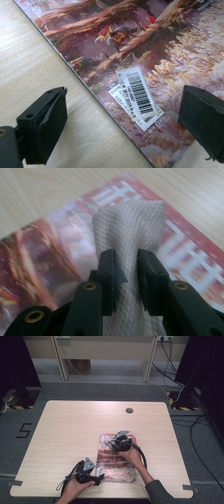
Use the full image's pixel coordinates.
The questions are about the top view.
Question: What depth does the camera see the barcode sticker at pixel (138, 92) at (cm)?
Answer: Looks like 11 centimetres.

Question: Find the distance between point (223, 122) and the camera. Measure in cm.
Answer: Roughly 6 centimetres.

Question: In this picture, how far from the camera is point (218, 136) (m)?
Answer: Estimated at 0.06 metres.

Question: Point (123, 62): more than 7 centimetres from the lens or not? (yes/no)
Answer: yes

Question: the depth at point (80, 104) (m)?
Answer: 0.11 metres from the camera.

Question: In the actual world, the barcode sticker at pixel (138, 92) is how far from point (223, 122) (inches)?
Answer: Roughly 2 inches in a straight line.

